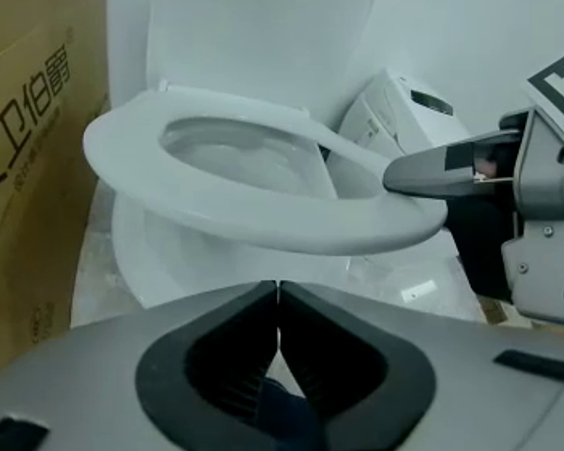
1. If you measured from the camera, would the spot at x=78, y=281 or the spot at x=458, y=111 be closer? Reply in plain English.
The spot at x=78, y=281, by the look of it.
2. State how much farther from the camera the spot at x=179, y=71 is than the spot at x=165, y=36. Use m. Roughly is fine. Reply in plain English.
0.06 m more distance.
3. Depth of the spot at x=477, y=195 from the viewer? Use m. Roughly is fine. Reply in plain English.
About 0.13 m.
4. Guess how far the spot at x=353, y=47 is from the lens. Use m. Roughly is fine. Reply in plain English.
Approximately 0.36 m.
